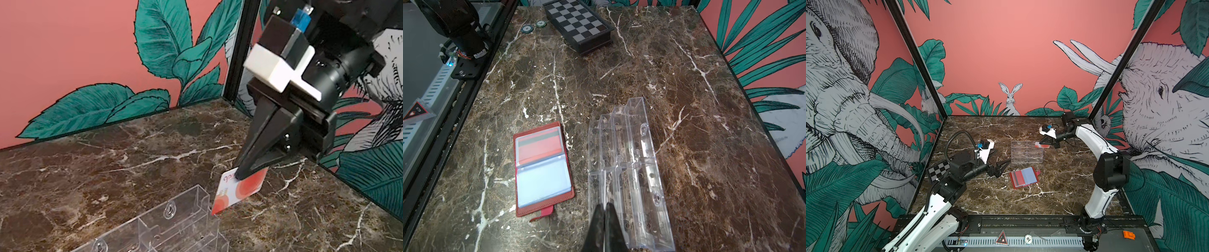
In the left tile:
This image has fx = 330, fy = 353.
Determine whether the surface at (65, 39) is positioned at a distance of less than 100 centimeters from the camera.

Yes

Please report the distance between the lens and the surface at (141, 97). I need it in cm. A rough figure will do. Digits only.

80

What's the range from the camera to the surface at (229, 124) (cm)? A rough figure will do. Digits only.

82

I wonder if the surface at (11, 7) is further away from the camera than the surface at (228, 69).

No

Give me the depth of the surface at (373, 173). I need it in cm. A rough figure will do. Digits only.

73

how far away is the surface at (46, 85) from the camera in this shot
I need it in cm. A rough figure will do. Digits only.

64

